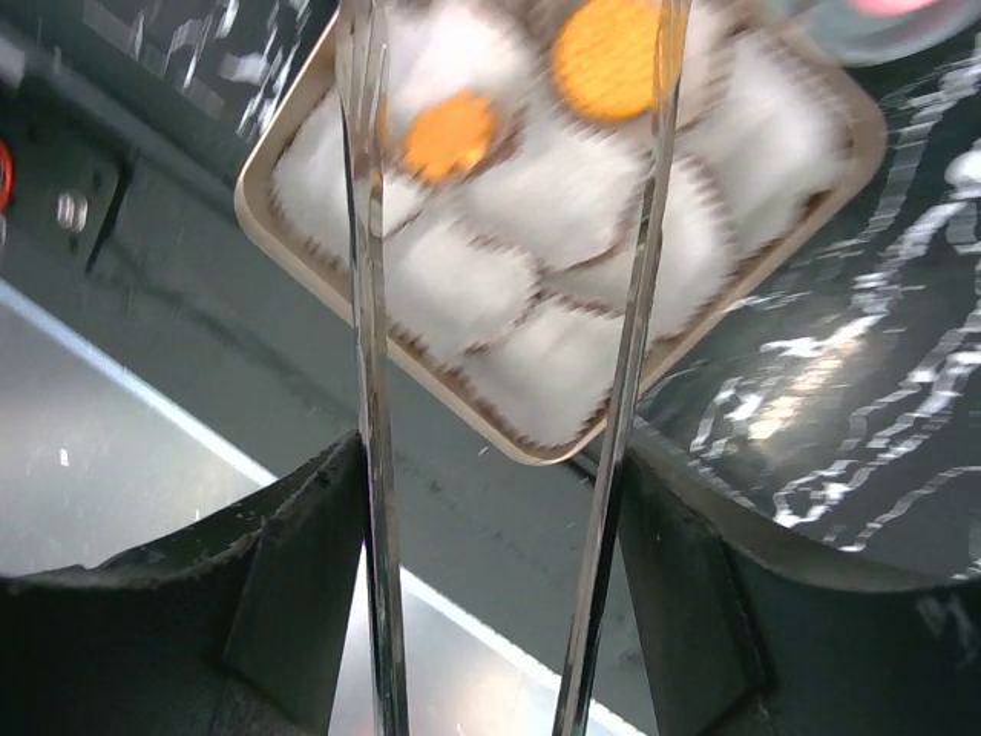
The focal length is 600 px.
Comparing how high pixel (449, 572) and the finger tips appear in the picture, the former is lower.
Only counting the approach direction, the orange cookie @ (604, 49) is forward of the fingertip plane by 17.2 cm.
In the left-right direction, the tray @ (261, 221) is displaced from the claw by 9.9 cm to the left.
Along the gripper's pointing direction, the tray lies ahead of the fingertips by 13.5 cm.
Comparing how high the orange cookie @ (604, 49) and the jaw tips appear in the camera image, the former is higher.
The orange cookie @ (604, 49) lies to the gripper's right.
